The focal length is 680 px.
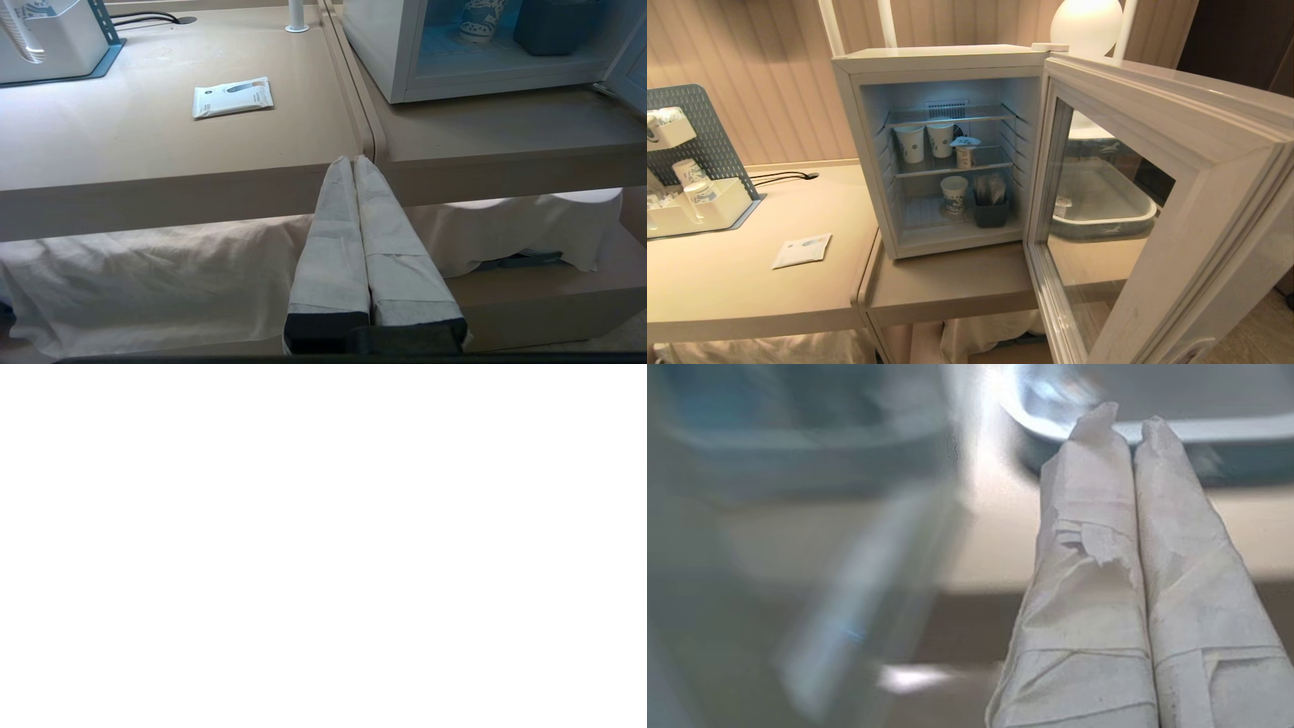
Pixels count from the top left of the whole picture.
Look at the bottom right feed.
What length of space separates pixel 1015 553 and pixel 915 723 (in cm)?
35.5

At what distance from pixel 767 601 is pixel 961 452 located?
1.078 feet

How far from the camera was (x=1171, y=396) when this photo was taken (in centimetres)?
78.6

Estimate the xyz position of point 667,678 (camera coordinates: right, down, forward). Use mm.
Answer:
(-113, 49, 281)

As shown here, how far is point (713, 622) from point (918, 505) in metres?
0.25

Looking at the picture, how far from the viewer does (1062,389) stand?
2.251ft

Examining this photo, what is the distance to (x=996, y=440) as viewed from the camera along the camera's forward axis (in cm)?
75.8

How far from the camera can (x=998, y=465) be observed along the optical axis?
71.3 centimetres

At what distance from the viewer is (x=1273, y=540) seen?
550 millimetres

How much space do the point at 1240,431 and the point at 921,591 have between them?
31.8 centimetres

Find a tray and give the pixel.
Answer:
(1289, 425)

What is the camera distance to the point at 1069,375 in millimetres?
703

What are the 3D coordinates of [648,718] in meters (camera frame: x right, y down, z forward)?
(-0.121, 0.065, 0.286)

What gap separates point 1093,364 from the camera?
34.50 inches

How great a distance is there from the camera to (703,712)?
300mm
